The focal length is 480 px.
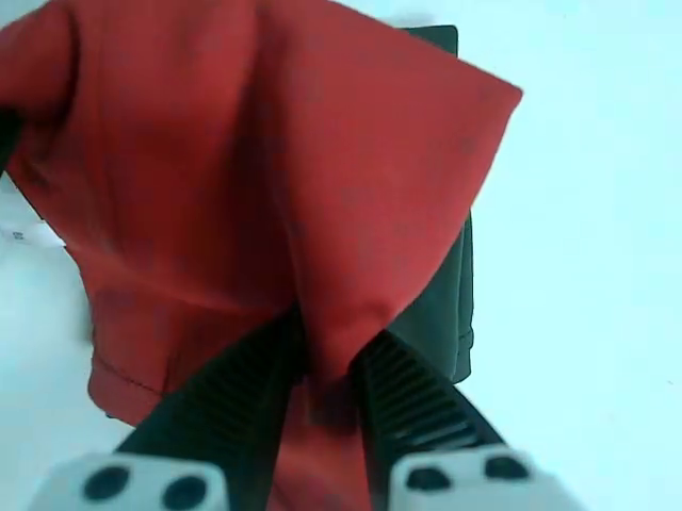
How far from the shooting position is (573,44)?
23.7 centimetres

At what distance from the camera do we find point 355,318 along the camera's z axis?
0.124 metres

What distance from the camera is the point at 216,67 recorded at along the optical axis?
0.119 m

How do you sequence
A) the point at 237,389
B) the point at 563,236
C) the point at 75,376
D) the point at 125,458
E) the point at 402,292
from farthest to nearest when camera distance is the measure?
the point at 563,236, the point at 75,376, the point at 402,292, the point at 237,389, the point at 125,458

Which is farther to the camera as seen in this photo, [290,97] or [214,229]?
[214,229]

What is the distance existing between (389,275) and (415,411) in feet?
0.140

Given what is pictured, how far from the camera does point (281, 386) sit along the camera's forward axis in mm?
108

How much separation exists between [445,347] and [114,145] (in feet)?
0.505

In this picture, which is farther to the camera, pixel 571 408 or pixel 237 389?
pixel 571 408

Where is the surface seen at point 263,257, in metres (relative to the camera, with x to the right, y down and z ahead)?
(-0.027, 0.000, 0.144)

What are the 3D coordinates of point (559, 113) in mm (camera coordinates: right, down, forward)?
(104, -71, 242)

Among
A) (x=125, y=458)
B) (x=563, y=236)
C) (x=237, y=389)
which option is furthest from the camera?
(x=563, y=236)

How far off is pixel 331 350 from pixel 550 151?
178mm

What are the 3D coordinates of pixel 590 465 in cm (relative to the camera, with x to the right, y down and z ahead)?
(14.0, 12.3, 28.2)

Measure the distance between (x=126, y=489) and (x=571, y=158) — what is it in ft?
0.800

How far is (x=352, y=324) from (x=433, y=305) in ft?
0.323

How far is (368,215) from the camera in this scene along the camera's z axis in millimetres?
125

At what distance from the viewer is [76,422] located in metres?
0.214

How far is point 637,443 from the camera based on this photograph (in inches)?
11.33

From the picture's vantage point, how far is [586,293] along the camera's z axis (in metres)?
0.263

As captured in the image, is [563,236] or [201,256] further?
[563,236]

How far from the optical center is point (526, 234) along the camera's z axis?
0.249 metres

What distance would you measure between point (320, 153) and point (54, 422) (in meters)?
0.182
